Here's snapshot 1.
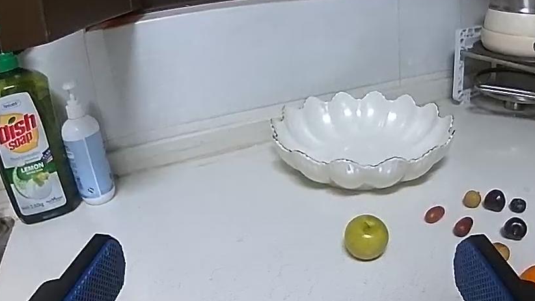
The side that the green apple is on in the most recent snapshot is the right.
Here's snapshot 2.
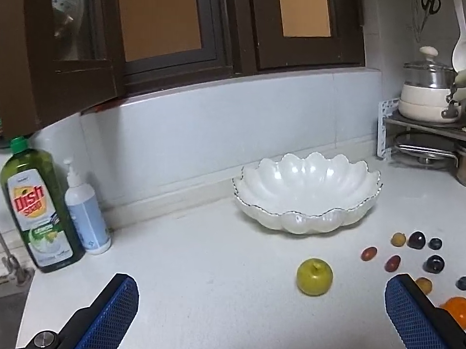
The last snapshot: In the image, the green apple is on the right.
